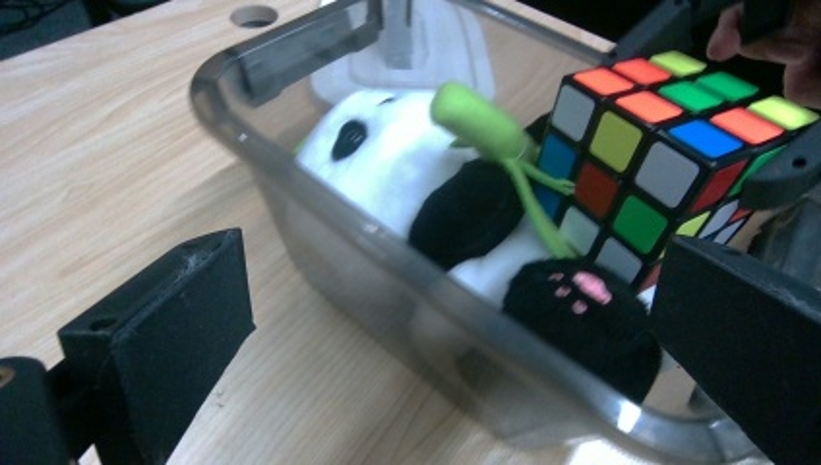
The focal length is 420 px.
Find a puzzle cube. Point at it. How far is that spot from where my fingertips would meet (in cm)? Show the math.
Where the fingertips would meet: pixel (446, 261), depth ≈ 11.4 cm
Puzzle cube: pixel (665, 130), depth ≈ 11.5 cm
Ahead = object depth - fingertip depth = 11.5 - 11.4 = 0.1 cm
Right of the fingertips ≈ 6.1 cm
Down from the fingertips ≈ -3.6 cm
Straight-line distance = √(ahead² + right² + down²) = √(0.1² + 6.1² + (-3.6)²) = 7.1 cm
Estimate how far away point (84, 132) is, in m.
0.329
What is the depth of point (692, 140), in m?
0.112
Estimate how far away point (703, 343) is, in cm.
7.4
